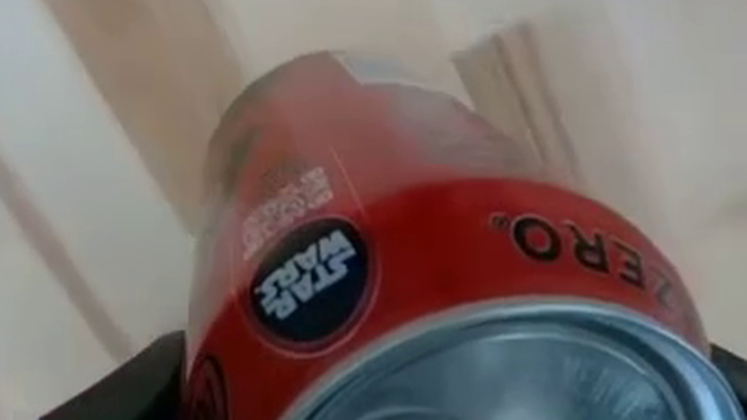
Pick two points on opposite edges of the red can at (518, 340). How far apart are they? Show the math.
Physical size ≈ 5.6 cm
Edges: (188, 344), (703, 339)
Size in pixels = √((703 - 188)² + (344 - 339)²) = 515 px
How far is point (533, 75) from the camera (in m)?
0.20
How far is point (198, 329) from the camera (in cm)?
8.5
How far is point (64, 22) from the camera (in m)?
0.19
